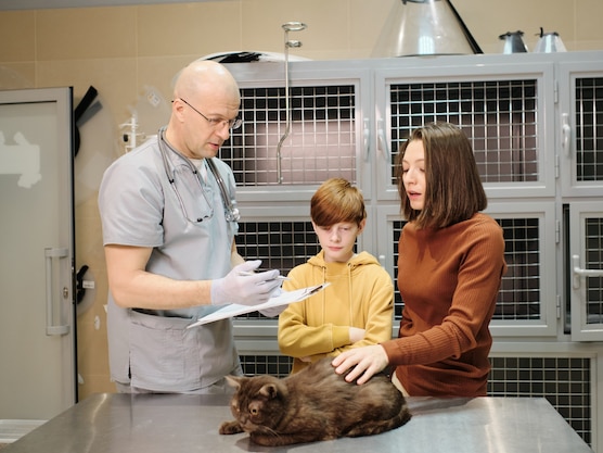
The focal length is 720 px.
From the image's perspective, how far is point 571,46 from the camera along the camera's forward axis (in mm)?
3186

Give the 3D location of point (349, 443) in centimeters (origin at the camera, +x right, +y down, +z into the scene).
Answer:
(9, 42, 139)

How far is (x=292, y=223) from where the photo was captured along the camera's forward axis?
2.90 m

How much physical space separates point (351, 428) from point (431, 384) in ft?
1.34

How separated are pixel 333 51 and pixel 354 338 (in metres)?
1.65

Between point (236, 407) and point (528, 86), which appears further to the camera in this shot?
point (528, 86)

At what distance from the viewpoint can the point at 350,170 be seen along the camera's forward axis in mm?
2871

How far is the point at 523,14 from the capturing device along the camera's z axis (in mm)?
3220

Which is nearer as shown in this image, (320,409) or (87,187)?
(320,409)

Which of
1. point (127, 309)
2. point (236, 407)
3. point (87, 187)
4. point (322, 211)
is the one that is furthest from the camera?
point (87, 187)

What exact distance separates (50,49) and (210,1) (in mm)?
833

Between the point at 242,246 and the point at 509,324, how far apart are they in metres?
1.09

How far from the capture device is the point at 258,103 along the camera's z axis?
2895mm

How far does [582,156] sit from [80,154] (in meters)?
2.28

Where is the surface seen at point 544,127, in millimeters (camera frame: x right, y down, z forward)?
(932, -378, 2745)

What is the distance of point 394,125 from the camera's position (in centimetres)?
288

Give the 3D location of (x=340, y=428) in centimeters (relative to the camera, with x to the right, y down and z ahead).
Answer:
(8, 40, 142)

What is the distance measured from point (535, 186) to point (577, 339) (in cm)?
61

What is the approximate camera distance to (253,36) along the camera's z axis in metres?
3.36

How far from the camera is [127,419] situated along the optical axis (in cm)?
159

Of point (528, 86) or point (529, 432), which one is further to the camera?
point (528, 86)

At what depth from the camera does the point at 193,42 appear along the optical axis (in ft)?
11.2

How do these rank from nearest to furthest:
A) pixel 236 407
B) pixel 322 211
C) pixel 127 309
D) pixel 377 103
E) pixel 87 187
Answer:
1. pixel 236 407
2. pixel 127 309
3. pixel 322 211
4. pixel 377 103
5. pixel 87 187
